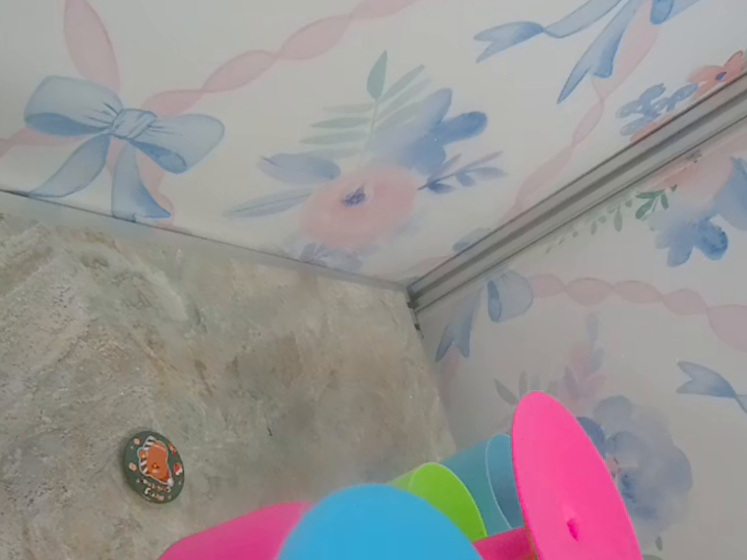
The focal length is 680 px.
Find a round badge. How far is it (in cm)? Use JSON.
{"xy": [156, 474], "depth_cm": 46.4}
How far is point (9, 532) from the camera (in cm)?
38.5
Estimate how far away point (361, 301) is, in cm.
75.7
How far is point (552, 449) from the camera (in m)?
0.200
